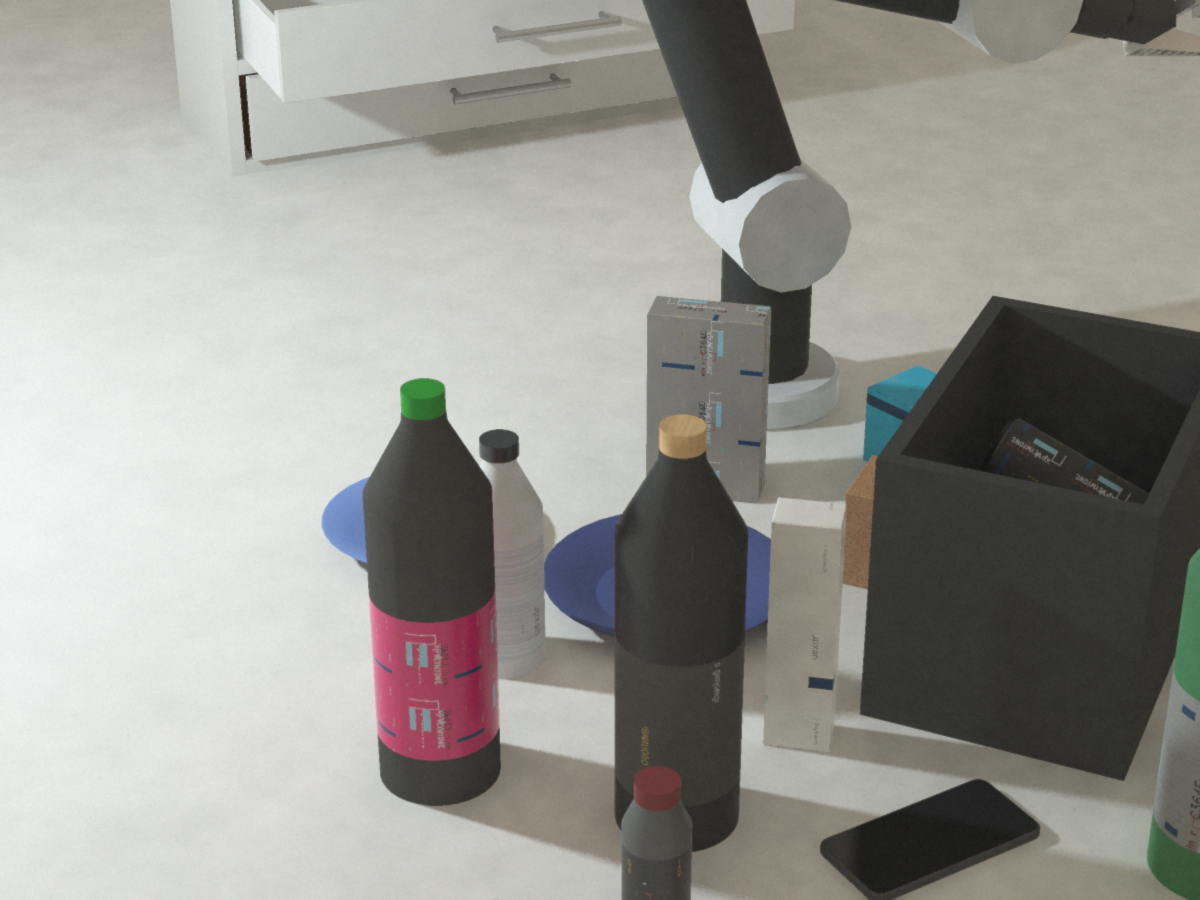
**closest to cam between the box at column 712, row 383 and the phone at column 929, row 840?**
The phone

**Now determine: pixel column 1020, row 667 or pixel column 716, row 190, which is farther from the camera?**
Pixel column 716, row 190

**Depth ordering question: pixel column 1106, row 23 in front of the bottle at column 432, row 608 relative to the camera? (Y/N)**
N

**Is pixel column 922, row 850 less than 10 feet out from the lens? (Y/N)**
Y

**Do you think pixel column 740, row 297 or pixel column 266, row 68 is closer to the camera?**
Pixel column 740, row 297

